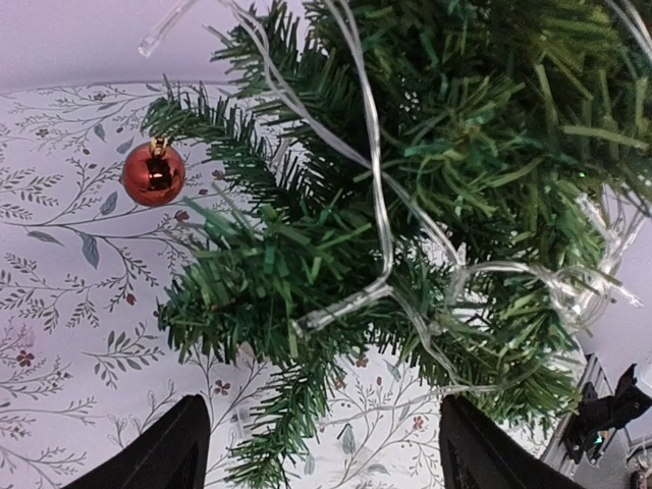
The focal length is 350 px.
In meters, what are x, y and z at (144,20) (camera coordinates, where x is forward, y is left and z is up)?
(0.344, 0.229, 0.281)

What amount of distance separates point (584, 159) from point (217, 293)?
3.97 inches

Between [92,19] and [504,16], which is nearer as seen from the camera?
[504,16]

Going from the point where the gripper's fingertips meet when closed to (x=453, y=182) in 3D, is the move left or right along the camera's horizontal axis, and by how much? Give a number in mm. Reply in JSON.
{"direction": "right", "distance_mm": 33}

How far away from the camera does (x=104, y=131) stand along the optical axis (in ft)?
1.090

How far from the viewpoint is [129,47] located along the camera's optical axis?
0.366m

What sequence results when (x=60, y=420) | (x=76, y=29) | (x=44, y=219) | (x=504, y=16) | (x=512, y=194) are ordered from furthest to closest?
(x=76, y=29) > (x=44, y=219) > (x=60, y=420) > (x=512, y=194) > (x=504, y=16)

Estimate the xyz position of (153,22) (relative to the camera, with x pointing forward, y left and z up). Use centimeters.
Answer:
(35.3, 22.0, 28.1)

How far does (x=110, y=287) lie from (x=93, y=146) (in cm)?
17.0

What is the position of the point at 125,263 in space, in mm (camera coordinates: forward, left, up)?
(277, 177, -21)

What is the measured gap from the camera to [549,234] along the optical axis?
94mm

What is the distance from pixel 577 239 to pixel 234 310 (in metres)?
0.106

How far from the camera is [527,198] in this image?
0.088 meters

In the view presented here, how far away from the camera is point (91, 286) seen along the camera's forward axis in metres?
0.249

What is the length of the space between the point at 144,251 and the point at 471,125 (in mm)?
300

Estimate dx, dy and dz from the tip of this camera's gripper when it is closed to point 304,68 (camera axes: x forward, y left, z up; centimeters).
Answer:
(4.5, 0.9, 12.6)

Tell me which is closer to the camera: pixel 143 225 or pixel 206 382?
pixel 206 382

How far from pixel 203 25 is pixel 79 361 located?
1.390 feet

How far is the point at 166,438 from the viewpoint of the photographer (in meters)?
0.069

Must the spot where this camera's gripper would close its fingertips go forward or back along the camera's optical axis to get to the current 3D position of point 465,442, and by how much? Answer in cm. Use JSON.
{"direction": "back", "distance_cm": 1.7}

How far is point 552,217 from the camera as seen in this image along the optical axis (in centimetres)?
9.1

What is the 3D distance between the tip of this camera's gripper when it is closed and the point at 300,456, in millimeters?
213

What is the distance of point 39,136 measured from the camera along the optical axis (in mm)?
286

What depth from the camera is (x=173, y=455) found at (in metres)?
0.072

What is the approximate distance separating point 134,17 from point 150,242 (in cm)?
29.5

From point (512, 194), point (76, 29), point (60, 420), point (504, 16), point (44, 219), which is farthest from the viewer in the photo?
point (76, 29)
